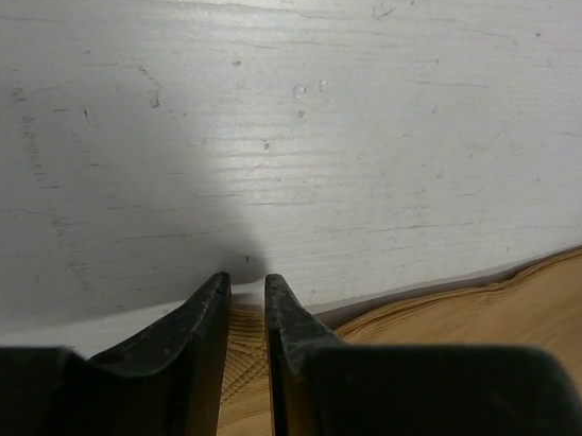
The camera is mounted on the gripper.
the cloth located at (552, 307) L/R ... right
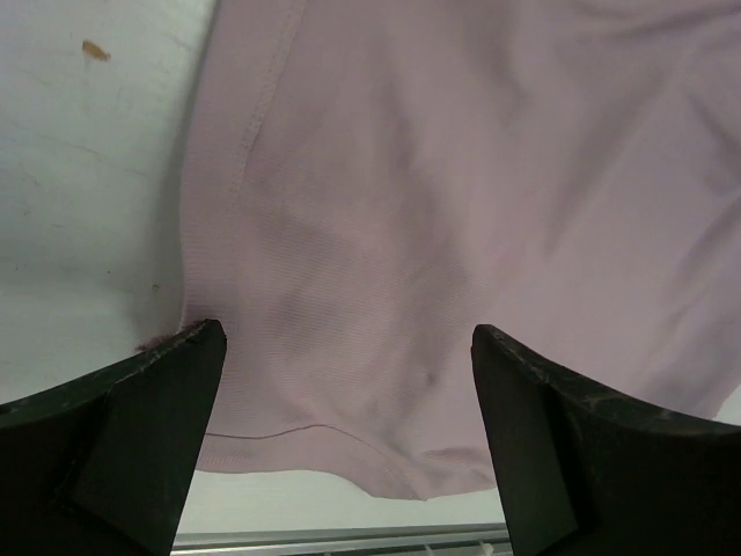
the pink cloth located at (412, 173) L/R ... right
